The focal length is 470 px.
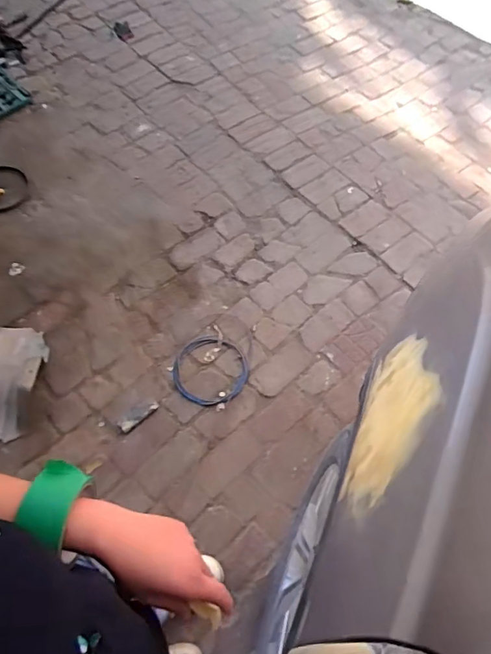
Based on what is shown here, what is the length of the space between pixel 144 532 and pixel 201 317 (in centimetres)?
127.3

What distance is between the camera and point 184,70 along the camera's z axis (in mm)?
2336

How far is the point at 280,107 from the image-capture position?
2.21 m

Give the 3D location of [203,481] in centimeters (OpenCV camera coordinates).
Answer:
(-12.9, 47.4, 146.0)

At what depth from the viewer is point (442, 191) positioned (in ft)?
6.72

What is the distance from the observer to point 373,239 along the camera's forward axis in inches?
74.07

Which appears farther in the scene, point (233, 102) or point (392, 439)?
point (233, 102)

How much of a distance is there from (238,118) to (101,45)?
96.4 cm

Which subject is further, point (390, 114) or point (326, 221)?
point (390, 114)

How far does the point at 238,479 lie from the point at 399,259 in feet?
3.35

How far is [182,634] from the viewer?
1.28 m

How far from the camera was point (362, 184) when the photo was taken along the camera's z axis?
80.68 inches

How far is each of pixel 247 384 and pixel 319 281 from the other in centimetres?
49.2

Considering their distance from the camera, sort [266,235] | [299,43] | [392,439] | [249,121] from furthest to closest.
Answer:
[299,43]
[249,121]
[266,235]
[392,439]

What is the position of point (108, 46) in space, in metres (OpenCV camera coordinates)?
(-0.713, -1.458, 2.465)

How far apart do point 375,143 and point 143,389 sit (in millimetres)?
1503

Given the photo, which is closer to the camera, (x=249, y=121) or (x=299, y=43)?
(x=249, y=121)

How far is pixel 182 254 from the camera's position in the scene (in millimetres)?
1819

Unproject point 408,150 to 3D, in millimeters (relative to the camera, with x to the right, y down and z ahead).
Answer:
(732, -796, 2136)

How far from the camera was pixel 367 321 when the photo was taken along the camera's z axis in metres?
1.71

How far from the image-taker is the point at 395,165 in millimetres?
2115

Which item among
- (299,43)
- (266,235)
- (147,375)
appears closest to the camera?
(147,375)

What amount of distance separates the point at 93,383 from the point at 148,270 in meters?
0.49
